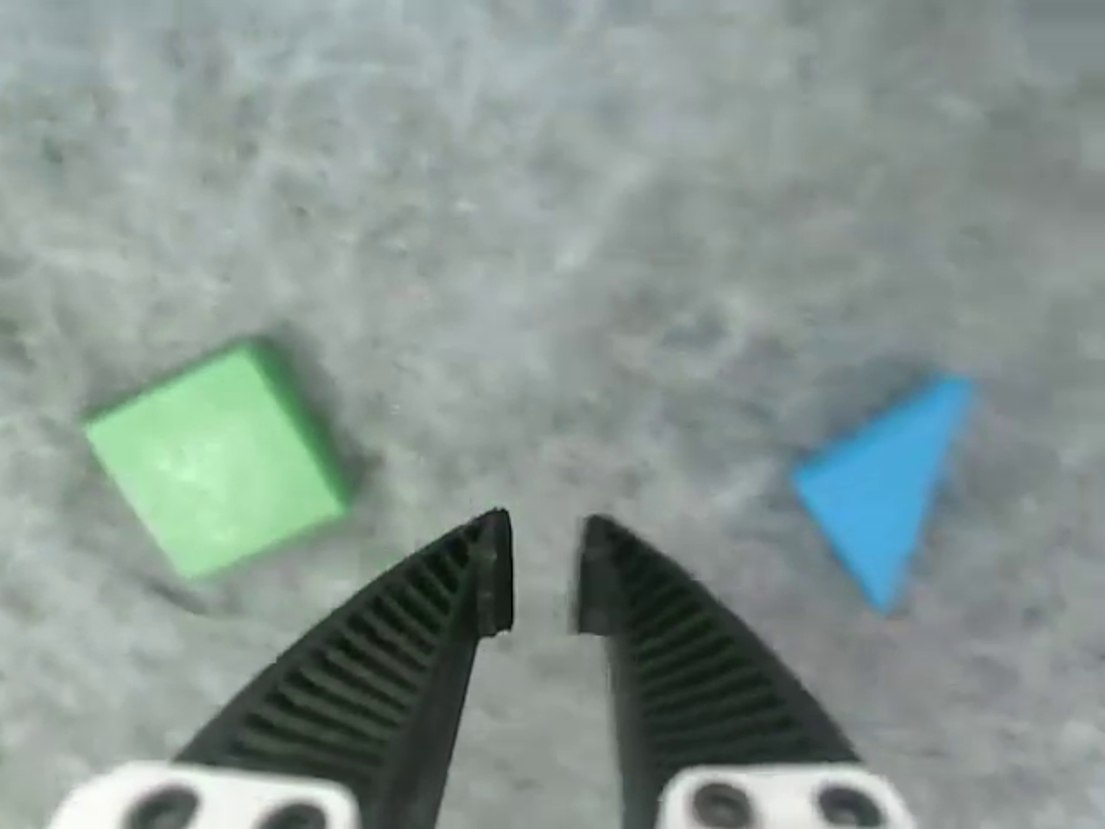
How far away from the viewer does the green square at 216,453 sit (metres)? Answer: Around 0.146 m.
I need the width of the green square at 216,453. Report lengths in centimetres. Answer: Around 3.8 cm.
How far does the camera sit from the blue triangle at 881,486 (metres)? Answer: Around 0.147 m.
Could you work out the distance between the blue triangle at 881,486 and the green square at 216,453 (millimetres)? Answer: Around 124 mm.
